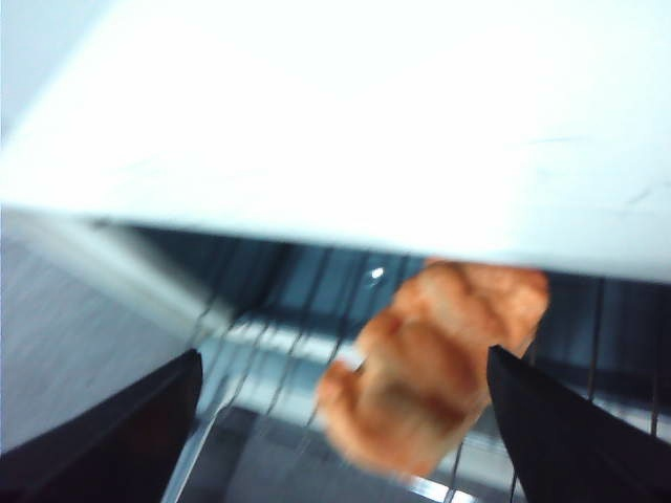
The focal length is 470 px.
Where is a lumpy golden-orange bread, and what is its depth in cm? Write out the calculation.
Position in the image: (396, 413)
Opposite edges: (382, 311), (487, 403)
Apparent span = √((487 − 382)² + (403 − 311)²) = 140 px
Physical span ≈ 5.2 cm
Distance = focal length × physical span / apparent span = 470 × 5.2 / 140 = 17.5 cm
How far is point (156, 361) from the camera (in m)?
0.370
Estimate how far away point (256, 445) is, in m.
0.308
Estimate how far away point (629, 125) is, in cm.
10.0
